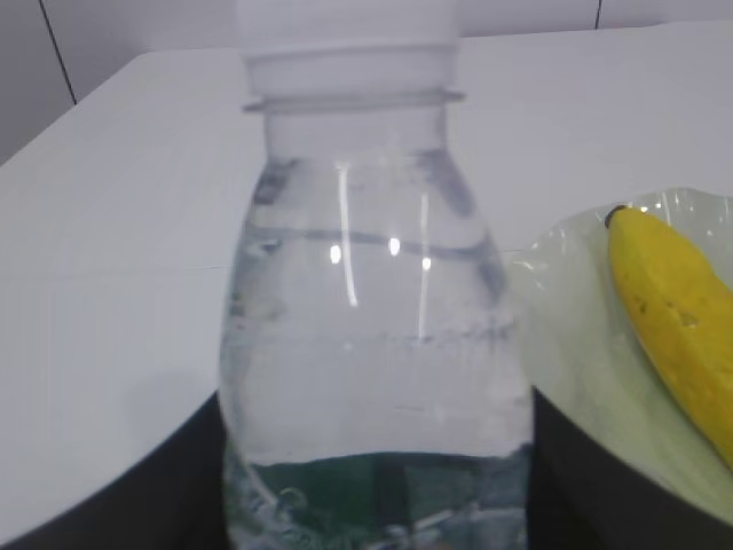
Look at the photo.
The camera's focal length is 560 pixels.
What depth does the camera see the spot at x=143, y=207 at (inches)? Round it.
16 in, roughly.
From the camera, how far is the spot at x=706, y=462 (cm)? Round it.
21 cm.
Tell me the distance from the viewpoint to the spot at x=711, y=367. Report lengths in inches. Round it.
Roughly 8 in.
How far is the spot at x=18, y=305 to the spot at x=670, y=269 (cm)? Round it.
The distance is about 34 cm.
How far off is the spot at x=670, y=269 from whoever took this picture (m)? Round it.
Roughly 0.24 m from the viewpoint.
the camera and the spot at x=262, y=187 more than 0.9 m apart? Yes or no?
no
